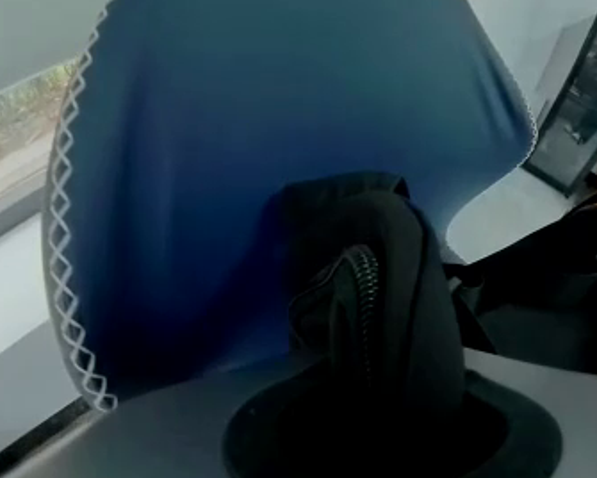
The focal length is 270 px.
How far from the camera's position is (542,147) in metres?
1.02

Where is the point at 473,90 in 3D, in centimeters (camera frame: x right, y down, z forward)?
(17.0, -15.1, 20.6)

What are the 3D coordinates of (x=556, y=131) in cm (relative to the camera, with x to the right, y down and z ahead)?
(132.4, -55.5, 90.8)

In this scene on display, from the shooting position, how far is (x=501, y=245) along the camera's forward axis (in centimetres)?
87.8

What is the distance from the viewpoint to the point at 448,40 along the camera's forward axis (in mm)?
172

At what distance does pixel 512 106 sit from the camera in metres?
0.22

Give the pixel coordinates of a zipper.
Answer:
(366, 288)

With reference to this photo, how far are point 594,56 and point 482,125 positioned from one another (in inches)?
53.24

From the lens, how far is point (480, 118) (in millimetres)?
225

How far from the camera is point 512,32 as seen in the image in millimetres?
758

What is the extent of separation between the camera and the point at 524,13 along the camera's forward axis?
2.235 feet

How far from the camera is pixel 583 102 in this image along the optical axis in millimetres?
720

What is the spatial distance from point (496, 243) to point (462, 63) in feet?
3.17
